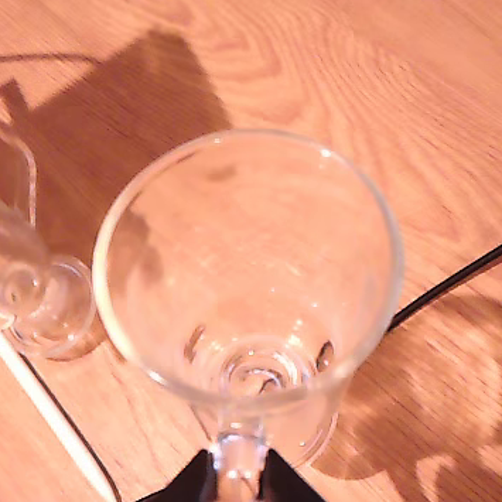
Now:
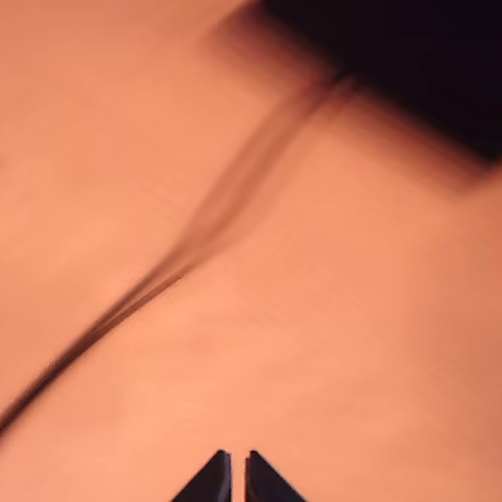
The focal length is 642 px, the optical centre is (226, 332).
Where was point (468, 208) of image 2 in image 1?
out of view
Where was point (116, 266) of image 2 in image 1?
[481, 215]
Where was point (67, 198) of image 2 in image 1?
[432, 125]
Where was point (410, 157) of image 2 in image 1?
out of view
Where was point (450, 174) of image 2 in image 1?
out of view
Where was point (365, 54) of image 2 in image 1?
out of view
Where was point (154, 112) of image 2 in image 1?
out of view
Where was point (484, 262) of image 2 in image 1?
out of view
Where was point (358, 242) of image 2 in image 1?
out of view
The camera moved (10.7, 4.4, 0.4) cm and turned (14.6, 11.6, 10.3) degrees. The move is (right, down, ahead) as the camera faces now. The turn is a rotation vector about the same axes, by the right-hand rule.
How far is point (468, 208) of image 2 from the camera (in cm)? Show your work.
Match in image 1: out of view, so can't triangulate
Depth by eye: about 32.4 cm
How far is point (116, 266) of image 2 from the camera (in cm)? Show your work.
Match in image 1: (481, 215)
Lens distortion: small
Corrected for the turn = (481, 215) rotated by (-14.6, -11.6, -10.3) degrees = (328, 352)
Parallax in x = 328 - 116 = 212 px
Pixels from centre = 328 - 226 = 102 px
Depth = (focal length * move right - pixels from centre * move ahead) / parallax = (642 * 10.7 - 102 * 0.4) / 212 = (6869.4 - 40.8) / 212 = 6828.6 / 212 = 32.2 cm
